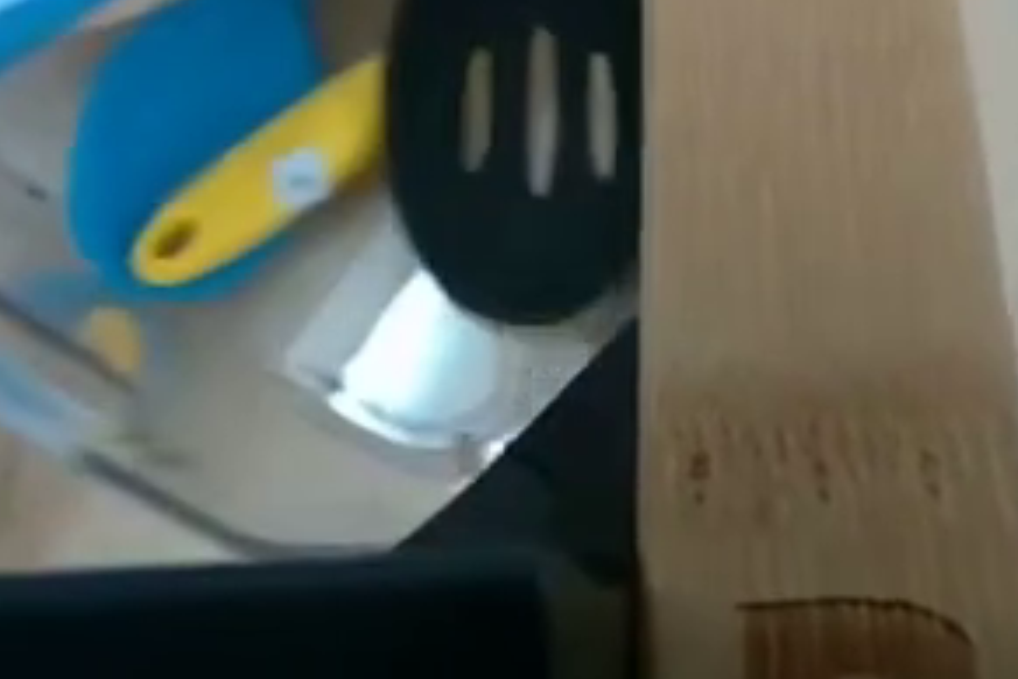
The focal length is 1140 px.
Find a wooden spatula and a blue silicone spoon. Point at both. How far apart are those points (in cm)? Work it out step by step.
Wooden spatula: pixel (855, 621), depth ≈ 6.2 cm
Blue silicone spoon: pixel (218, 61), depth ≈ 22.2 cm
Offset in the image plane ≈ 11.0 cm
Depth offset = 22.2 - 6.2 = 16.0 cm
Total distance = √(offset in the image plane² + depth offset²) = √(11.0² + 16.0²) = 19.4 cm
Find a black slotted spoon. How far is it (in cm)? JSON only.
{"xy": [512, 61], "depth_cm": 22.0}
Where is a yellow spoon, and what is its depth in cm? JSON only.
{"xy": [302, 159], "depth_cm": 21.4}
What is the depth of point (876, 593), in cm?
6.2
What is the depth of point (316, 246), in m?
0.235
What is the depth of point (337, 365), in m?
0.230
